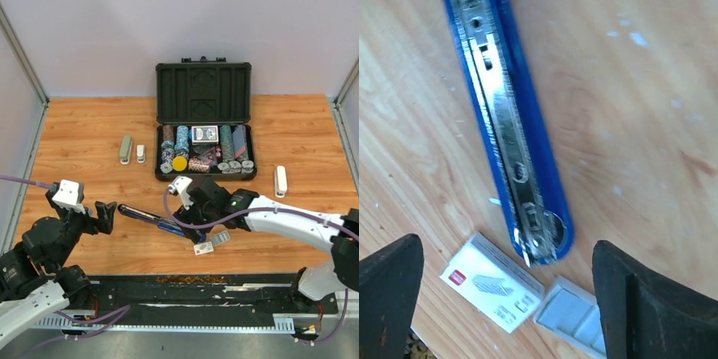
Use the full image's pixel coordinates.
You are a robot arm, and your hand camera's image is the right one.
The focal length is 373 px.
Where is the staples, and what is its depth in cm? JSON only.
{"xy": [573, 316], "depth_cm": 22.1}
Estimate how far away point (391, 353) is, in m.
0.113
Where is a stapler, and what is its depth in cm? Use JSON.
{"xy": [508, 140], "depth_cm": 18.1}
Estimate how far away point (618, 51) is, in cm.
18.9
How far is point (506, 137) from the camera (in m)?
0.180
